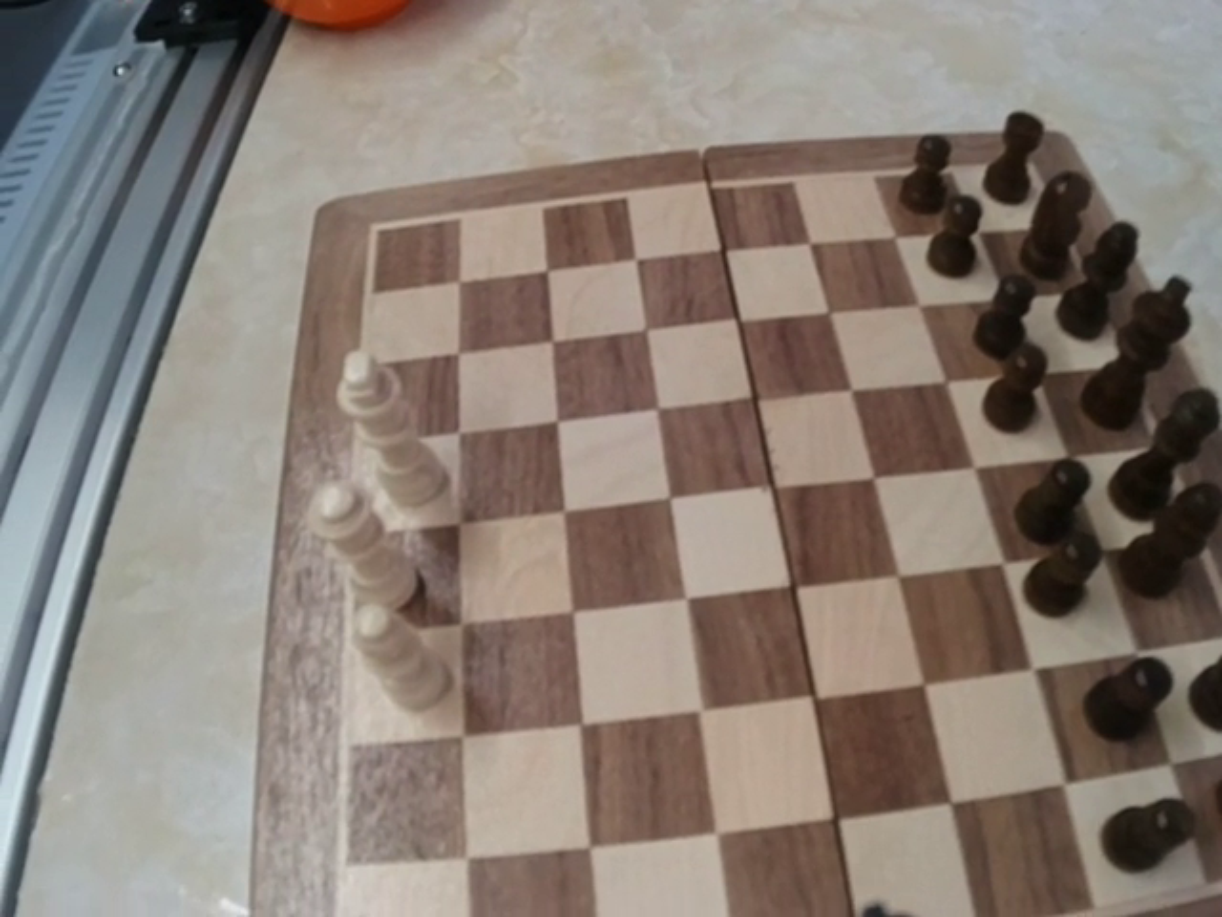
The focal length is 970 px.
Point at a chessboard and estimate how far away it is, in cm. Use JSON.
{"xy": [760, 682], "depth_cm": 23.9}
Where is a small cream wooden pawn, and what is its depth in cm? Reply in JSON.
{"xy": [413, 677], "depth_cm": 23.1}
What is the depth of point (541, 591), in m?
0.258
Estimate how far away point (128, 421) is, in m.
0.332
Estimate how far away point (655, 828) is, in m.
0.222
